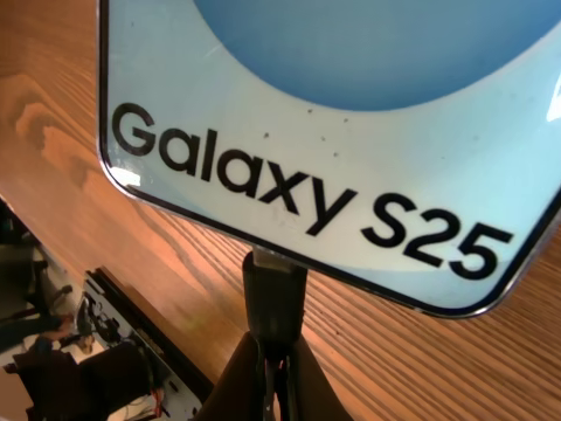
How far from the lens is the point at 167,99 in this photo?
5.8 cm

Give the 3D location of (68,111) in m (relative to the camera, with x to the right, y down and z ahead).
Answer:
(-0.280, -0.130, 0.493)

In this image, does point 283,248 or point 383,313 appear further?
point 383,313

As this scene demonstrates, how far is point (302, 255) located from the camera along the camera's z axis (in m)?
0.06

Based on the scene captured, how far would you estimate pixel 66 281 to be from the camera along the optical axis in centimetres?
221.7

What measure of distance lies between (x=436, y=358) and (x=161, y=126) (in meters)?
0.26

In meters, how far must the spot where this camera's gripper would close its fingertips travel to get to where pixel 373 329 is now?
0.21

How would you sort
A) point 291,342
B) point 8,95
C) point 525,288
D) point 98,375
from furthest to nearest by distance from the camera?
point 8,95 → point 98,375 → point 525,288 → point 291,342

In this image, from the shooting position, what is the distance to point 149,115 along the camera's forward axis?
0.06 metres

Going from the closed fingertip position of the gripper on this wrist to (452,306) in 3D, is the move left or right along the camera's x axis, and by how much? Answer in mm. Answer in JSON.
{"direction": "right", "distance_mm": 28}

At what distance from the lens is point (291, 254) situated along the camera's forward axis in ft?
0.20

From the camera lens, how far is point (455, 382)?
0.25 meters

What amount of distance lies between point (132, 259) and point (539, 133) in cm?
45.9

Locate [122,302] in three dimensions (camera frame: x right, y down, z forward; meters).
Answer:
(-0.193, 0.112, 0.457)

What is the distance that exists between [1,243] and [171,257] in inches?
82.95

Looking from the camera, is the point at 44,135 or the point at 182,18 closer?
the point at 182,18

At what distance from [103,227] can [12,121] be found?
29.0cm

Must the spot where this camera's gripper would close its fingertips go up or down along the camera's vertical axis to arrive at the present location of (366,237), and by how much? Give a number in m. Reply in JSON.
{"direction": "up", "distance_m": 0.030}

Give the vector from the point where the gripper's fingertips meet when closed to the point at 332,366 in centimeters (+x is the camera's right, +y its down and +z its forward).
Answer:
(4.4, 9.2, 21.3)

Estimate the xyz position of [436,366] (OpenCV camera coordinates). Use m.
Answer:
(0.106, 0.107, 0.259)

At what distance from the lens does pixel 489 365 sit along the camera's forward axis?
24.0 cm

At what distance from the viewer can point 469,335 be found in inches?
9.65

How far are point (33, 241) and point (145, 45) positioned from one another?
2515 mm

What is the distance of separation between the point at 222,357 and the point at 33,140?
1.455 ft

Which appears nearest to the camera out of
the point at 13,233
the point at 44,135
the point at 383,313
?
the point at 383,313

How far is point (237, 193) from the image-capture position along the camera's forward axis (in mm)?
61

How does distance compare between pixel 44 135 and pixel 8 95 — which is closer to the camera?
pixel 44 135
